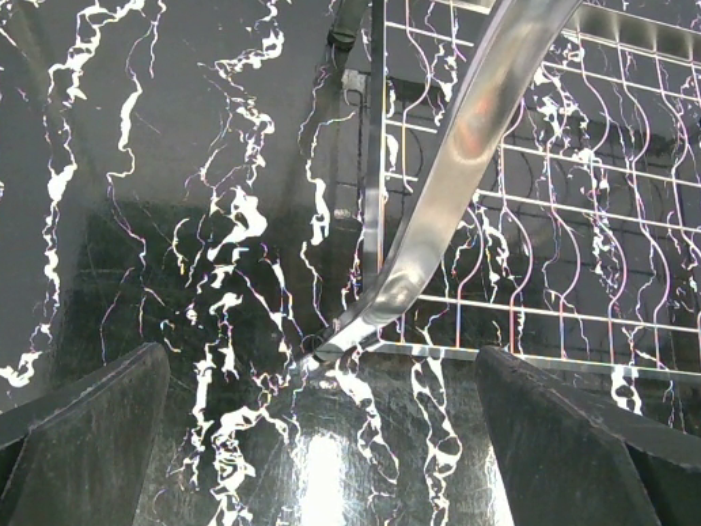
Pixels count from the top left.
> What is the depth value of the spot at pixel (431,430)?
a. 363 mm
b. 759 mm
a
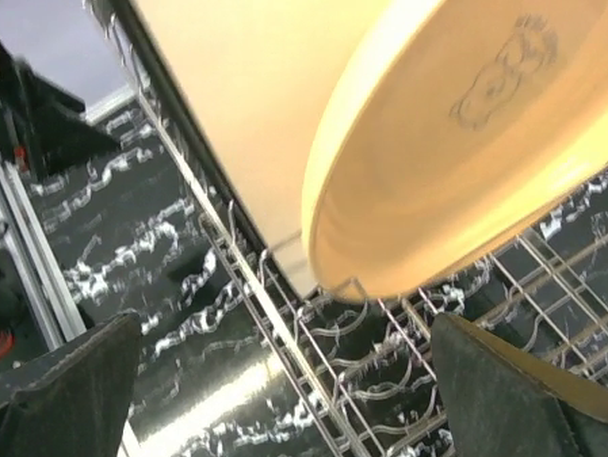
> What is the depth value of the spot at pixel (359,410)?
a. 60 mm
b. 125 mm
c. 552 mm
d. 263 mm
c
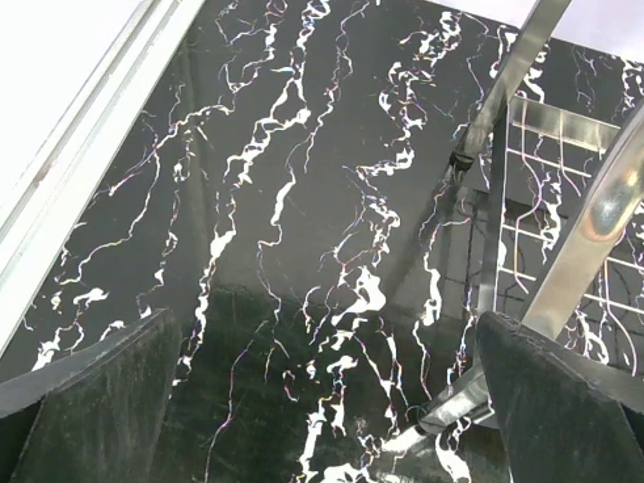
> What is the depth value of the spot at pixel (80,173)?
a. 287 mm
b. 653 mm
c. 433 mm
c
